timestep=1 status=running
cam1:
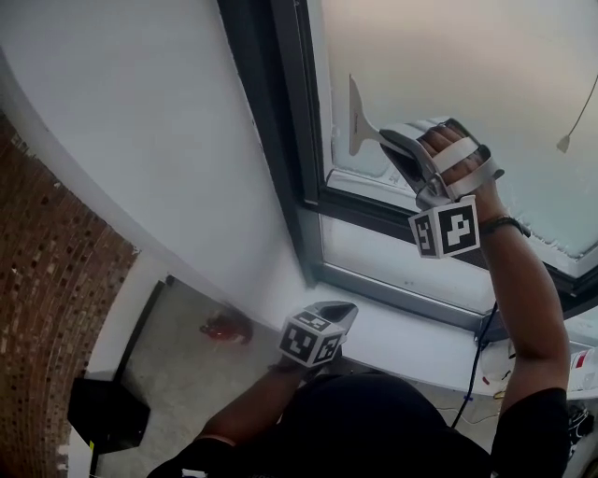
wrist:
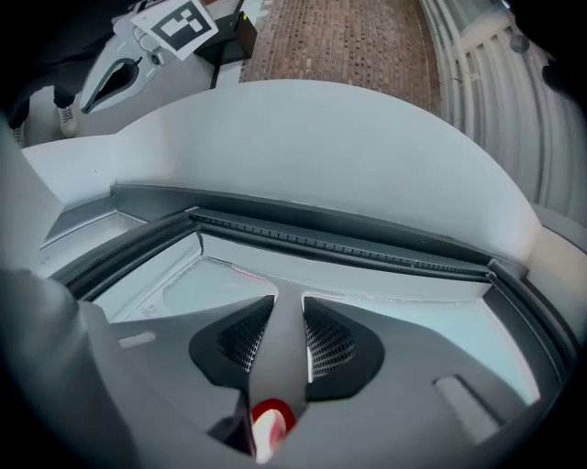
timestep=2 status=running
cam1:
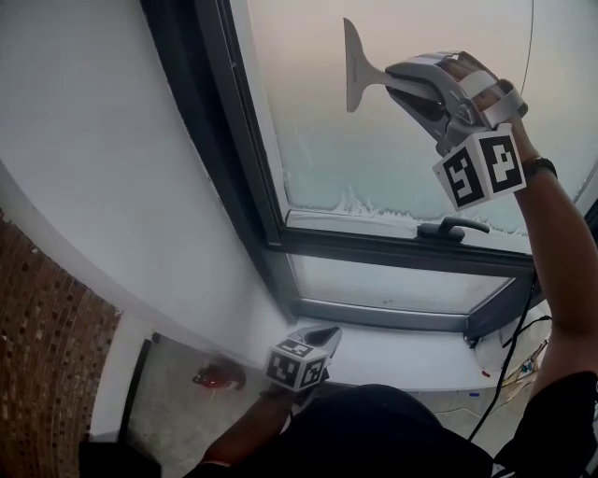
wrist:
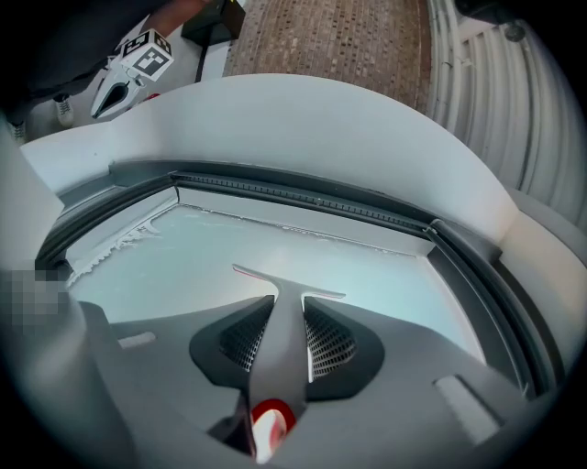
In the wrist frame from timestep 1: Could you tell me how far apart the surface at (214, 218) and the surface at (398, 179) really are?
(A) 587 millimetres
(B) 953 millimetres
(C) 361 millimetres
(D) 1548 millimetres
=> (C)
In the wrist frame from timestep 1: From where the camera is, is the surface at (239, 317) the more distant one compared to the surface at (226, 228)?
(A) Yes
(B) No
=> (B)
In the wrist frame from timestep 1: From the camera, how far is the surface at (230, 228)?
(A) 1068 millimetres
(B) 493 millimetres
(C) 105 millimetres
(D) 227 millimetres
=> (D)
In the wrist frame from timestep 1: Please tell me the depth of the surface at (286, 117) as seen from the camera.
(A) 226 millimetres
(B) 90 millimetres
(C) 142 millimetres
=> (A)
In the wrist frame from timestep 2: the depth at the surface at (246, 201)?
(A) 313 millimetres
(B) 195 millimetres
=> (A)
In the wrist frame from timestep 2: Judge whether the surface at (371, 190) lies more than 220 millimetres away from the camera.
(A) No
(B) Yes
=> (B)
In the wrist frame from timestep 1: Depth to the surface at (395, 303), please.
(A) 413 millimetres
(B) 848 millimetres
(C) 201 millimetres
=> (C)
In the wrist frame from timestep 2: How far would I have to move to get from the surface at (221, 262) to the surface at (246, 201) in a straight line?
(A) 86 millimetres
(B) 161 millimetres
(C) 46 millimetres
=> (B)
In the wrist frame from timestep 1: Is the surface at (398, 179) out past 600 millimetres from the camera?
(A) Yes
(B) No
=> (B)
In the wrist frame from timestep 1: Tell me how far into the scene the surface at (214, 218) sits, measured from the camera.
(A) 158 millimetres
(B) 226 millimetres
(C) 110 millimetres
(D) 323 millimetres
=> (B)
